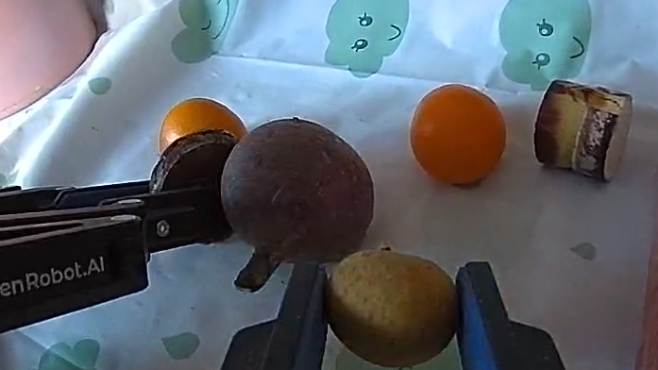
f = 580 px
width (the orange at column 455, row 125) = 0.035 metres.
closest between the dark brown fruit at column 297, row 193 and the orange at column 455, row 125 = The dark brown fruit.
